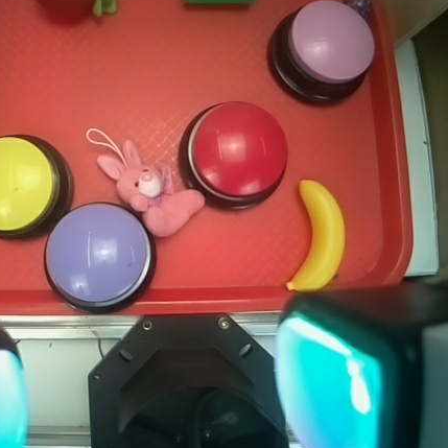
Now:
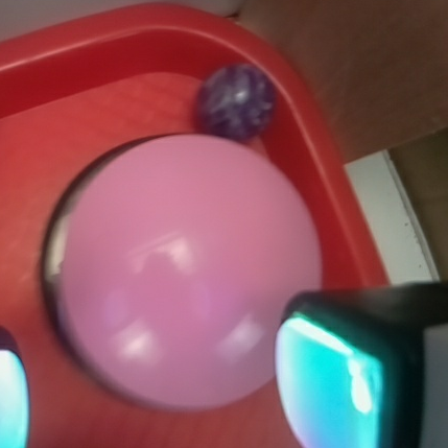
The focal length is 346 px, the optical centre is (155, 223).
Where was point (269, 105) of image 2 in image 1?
[369, 10]
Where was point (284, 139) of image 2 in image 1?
[372, 30]
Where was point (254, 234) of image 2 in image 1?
[353, 33]
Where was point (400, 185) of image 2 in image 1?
[419, 74]
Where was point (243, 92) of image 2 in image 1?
[361, 2]
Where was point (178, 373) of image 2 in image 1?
[318, 59]
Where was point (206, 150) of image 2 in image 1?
[345, 8]
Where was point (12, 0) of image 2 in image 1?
out of view
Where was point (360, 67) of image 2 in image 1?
[404, 4]
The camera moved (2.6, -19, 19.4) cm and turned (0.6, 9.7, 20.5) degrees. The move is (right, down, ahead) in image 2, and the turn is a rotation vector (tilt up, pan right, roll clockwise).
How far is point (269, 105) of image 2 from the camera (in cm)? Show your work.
Same point in image 1: (369, 10)
Lens distortion: too large to triangulate
Estimated depth ≈ 11.1 cm
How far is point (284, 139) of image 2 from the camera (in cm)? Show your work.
Same point in image 1: (372, 30)
Lens distortion: too large to triangulate
Estimated depth ≈ 12.5 cm
